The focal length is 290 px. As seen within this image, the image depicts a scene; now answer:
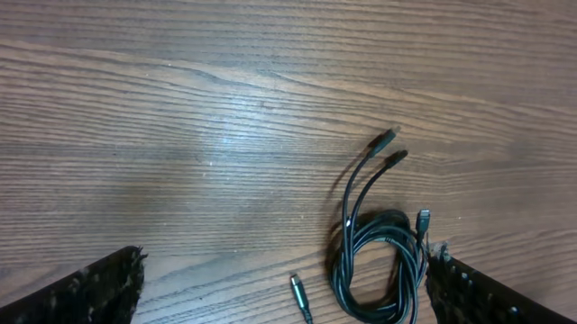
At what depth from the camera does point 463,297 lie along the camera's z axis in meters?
0.076

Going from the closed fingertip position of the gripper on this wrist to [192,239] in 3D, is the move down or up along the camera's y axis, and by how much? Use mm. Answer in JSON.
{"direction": "down", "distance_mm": 32}

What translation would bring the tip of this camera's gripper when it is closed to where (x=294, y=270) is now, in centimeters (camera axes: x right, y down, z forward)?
(0.6, 6.9, 18.3)

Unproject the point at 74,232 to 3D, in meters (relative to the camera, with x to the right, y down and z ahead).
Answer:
(-0.165, 0.054, 0.223)

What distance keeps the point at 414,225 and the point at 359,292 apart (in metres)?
0.095

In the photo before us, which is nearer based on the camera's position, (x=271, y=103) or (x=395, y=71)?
(x=271, y=103)

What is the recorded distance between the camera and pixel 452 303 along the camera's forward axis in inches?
3.23

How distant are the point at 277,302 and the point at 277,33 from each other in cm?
25.1

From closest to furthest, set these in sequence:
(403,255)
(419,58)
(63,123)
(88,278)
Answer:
1. (88,278)
2. (63,123)
3. (403,255)
4. (419,58)

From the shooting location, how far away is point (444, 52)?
1.082 ft

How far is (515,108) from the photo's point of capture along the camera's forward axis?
36.6 centimetres

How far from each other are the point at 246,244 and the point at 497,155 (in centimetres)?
32.0

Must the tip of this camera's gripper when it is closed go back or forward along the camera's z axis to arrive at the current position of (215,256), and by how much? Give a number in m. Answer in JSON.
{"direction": "forward", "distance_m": 0.160}

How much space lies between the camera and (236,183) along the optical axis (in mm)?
260

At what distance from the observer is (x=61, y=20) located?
218 mm

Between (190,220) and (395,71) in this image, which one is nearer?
(190,220)

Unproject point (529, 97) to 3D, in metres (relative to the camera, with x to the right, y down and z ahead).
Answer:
(0.310, -0.084, 0.373)

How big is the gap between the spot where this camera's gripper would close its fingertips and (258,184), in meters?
0.174

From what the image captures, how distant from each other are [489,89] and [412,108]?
0.391ft

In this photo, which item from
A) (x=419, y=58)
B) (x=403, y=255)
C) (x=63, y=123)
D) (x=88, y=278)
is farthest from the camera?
(x=419, y=58)

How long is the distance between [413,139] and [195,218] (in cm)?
23.8

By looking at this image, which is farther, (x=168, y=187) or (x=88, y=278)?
(x=168, y=187)

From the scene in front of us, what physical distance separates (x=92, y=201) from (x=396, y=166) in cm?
28.2

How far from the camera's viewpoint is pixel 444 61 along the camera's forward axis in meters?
0.329

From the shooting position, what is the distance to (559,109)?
39.1cm

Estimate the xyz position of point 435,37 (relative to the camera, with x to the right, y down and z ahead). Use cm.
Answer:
(16.4, -14.1, 32.5)

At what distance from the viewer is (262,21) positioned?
0.265 meters
